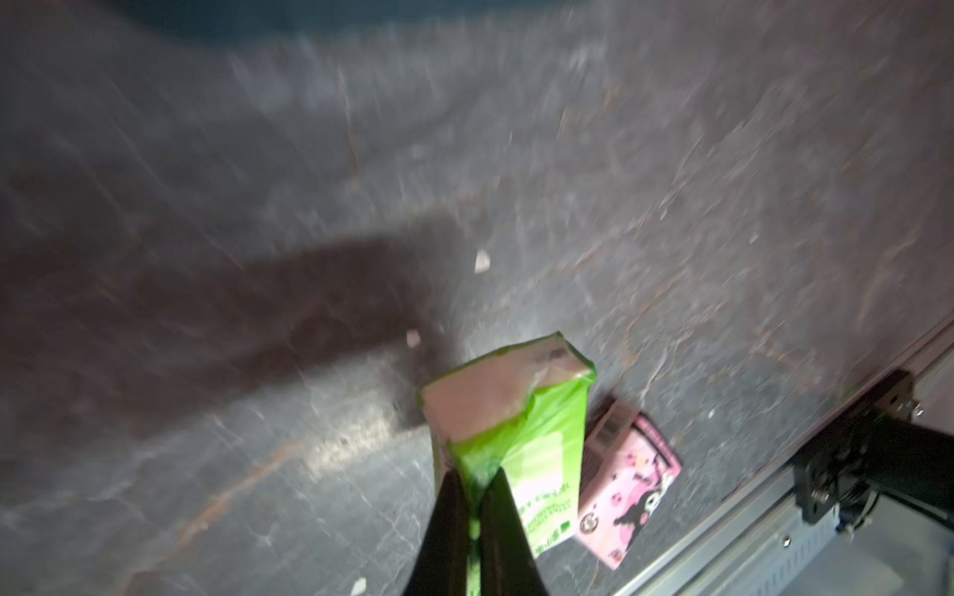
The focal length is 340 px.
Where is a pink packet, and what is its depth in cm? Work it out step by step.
Location: (631, 462)
Endpoints: (577, 539), (652, 425)
Apparent size = √((652 - 577)² + (539 - 425)²) = 136 px
Real size ≈ 7.1 cm
Depth = focal length · real size / apparent size = 340 · 7.1 / 136 = 17.8 cm
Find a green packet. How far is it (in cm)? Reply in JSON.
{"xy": [505, 408], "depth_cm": 8.8}
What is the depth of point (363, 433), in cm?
15.4
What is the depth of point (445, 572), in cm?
6.1
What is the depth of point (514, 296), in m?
0.176
